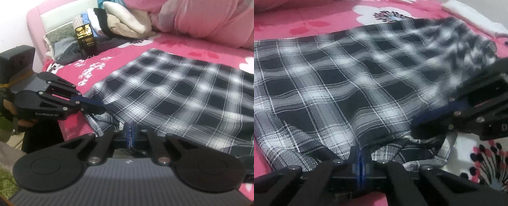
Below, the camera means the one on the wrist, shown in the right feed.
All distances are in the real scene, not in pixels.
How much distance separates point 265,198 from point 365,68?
23.1cm

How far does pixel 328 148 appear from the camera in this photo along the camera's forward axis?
0.163 metres

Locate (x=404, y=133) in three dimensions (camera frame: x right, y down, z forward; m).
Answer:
(0.023, 0.029, 0.195)

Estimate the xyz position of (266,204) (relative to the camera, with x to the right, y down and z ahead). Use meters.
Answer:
(-0.038, 0.035, 0.056)

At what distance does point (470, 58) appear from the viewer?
348mm

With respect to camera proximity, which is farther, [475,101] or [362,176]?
[475,101]

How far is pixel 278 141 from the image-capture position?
5.99 inches

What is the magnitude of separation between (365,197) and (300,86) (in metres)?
0.138

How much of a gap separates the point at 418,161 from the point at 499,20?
177.3 cm

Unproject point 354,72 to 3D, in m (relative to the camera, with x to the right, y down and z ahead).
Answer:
(-0.034, -0.039, 0.261)

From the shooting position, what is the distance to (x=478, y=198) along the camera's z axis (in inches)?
2.56

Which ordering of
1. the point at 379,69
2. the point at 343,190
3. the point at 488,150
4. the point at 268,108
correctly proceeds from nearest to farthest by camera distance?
the point at 343,190
the point at 268,108
the point at 488,150
the point at 379,69

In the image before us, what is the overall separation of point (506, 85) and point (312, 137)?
0.179 meters

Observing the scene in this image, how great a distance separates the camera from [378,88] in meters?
0.244

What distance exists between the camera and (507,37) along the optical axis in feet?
2.332

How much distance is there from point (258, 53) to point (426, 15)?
58.5cm

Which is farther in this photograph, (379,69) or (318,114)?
(379,69)

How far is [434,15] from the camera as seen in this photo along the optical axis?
0.694m

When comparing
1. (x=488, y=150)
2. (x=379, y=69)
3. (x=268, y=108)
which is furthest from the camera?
(x=379, y=69)

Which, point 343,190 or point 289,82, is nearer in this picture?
point 343,190

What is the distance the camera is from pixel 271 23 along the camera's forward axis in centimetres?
39.8

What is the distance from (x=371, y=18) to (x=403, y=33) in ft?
0.510

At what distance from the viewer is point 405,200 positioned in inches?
2.64
